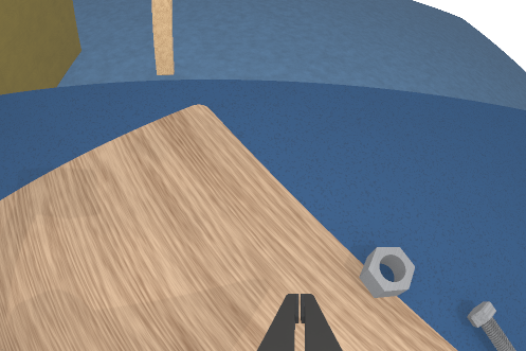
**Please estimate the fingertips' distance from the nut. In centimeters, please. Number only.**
6.7

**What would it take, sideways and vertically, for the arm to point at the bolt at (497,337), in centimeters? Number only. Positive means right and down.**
(12.0, 5.1)

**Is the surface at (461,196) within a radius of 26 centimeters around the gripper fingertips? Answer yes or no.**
Yes

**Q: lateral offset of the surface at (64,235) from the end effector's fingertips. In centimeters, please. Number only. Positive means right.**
-13.6

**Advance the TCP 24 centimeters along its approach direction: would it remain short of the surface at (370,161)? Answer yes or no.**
No

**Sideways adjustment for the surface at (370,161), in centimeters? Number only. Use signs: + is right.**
5.4

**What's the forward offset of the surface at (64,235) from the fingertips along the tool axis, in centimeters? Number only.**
1.0

